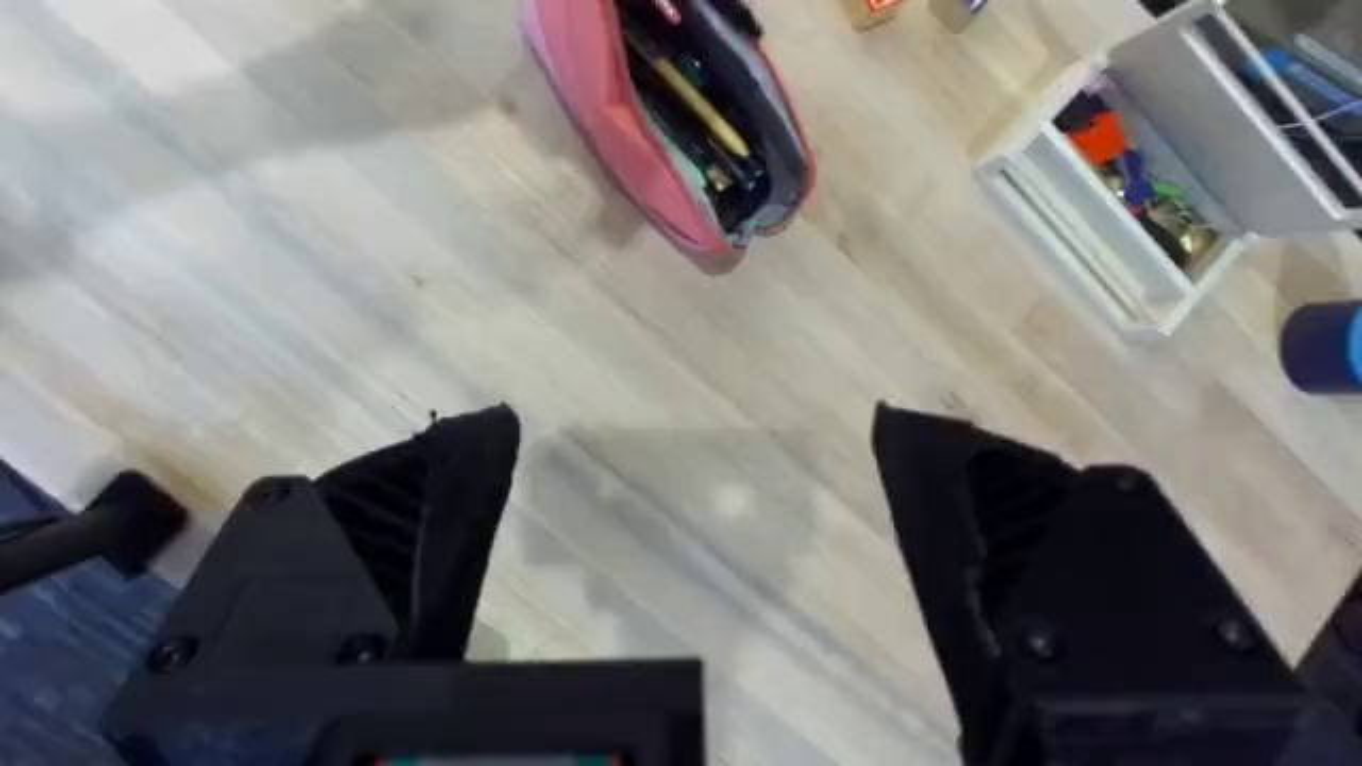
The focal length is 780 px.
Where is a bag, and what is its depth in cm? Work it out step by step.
Pixel: (707, 158)
Edges: (597, 151), (765, 59)
Span in pixels = sqrt((765 - 597)**2 + (151 - 59)**2) = 192 px
Physical span ~ 12.1 cm
Depth = focal length * physical span / span in pixels = 780 * 12.1 / 192 = 49.2 cm
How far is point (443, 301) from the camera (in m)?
0.512
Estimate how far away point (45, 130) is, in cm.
47.0
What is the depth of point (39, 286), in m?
0.469
